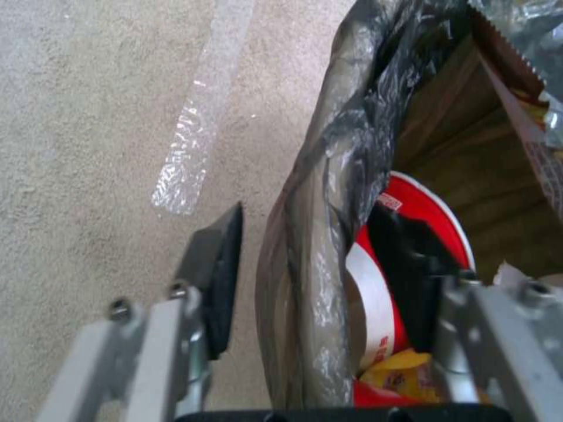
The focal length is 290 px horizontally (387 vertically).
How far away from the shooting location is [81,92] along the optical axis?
30.2 cm

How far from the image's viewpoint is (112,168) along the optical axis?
0.304 m

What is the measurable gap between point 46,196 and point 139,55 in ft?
0.485

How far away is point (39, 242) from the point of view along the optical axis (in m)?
0.281

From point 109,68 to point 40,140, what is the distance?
8.9 cm

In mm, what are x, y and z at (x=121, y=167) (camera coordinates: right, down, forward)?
(-171, -37, 306)

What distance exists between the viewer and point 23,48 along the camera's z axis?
295mm

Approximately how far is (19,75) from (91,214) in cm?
13.0

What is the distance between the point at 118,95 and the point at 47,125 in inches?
2.87

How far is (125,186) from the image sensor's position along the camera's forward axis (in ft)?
1.005

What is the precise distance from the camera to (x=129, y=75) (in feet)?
1.036

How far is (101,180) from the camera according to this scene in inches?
11.83

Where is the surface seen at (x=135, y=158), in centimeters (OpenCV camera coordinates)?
(-15.9, -4.5, 31.1)

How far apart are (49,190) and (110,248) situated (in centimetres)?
7.4

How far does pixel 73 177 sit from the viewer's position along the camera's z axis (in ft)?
0.965

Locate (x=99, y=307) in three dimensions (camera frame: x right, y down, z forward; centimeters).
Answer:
(-18.3, 7.1, 28.6)

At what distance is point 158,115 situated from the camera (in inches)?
12.76

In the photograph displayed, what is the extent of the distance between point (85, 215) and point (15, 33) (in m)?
0.160
